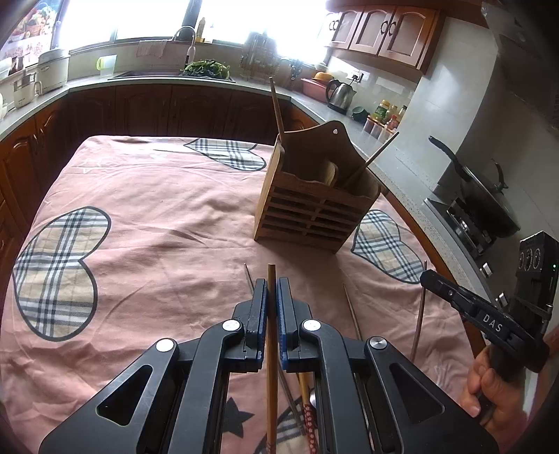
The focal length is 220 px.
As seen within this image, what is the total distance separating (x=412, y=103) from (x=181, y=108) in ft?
4.059

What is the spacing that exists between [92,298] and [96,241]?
87mm

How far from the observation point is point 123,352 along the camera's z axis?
15.1 cm

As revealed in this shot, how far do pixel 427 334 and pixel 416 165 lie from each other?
2.561 feet

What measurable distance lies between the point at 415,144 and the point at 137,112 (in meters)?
1.477

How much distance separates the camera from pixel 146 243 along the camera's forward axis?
25.1cm

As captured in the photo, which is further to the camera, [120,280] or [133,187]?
[133,187]

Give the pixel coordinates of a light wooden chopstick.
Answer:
(271, 349)

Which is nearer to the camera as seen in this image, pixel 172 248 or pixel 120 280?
pixel 120 280

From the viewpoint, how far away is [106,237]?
0.232 meters

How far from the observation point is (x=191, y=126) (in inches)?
45.23

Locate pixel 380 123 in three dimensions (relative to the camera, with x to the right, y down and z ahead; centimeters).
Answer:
(61.0, -57.5, 96.0)

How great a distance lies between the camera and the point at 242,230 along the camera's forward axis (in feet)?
1.064

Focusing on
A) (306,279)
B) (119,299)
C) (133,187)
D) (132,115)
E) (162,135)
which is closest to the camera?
(119,299)

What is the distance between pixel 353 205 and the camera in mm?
278

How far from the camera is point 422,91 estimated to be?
25.42 inches

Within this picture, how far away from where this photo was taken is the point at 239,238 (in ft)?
1.027

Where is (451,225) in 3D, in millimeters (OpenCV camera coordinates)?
(563, -12, 487)
